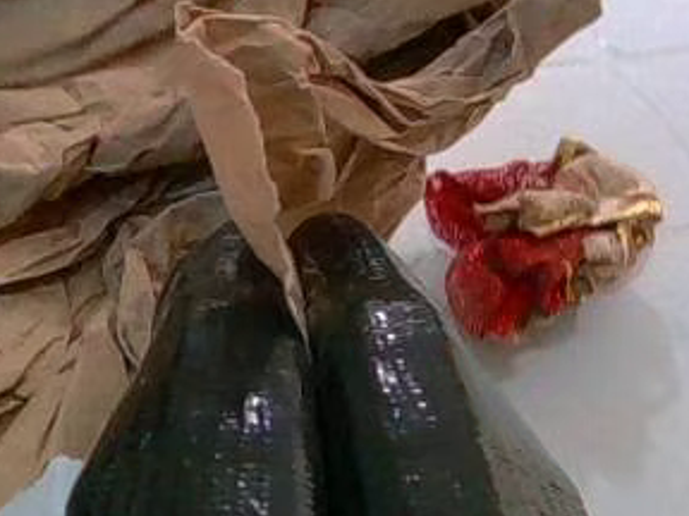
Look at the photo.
how far the spot at (154, 187) from the spot at (137, 388)
Use centimetres. Return JSON.

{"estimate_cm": 6.7}

Of the spot at (616, 481) and the spot at (252, 211), which is a longer way from the camera? Return JSON.

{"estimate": "spot at (616, 481)"}

how far away is the spot at (137, 388) from the camera in this shot
Use centimetres. Return JSON.

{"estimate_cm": 6.8}

